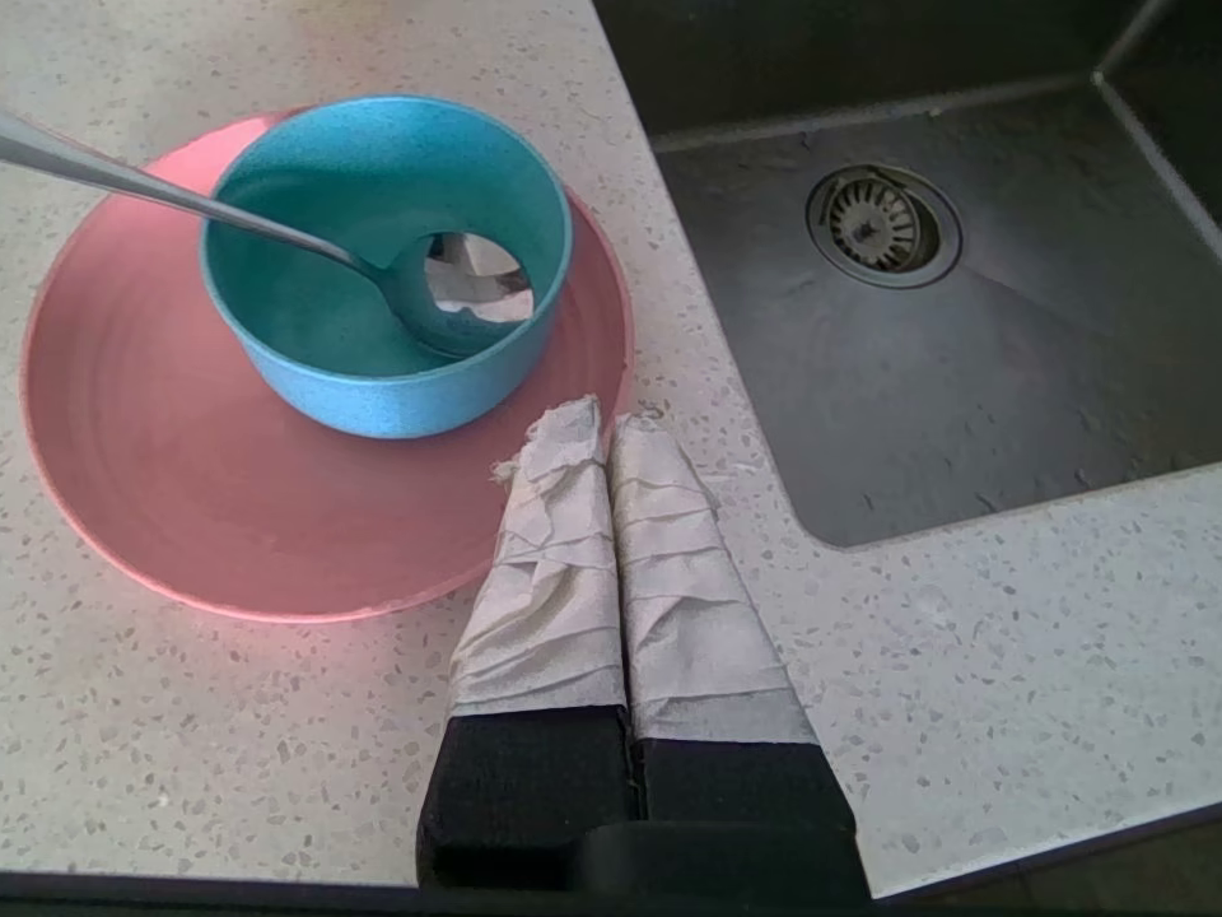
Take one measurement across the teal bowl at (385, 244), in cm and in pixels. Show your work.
True span ~ 12.0 cm
Edge pixels: (336, 427), (425, 98)
Span in pixels = sqrt((425 - 336)**2 + (427 - 98)**2) = 341 px
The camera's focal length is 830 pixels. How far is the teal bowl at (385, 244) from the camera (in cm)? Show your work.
Depth = focal length * true span / span in pixels = 830 * 12.0 / 341 = 29.2 cm
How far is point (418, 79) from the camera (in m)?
0.370
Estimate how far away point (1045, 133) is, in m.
0.673
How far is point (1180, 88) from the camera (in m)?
0.632
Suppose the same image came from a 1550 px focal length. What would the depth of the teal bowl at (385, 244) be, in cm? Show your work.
Depth = focal length * true span / span in pixels = 1550 * 12.0 / 341 = 54.5 cm
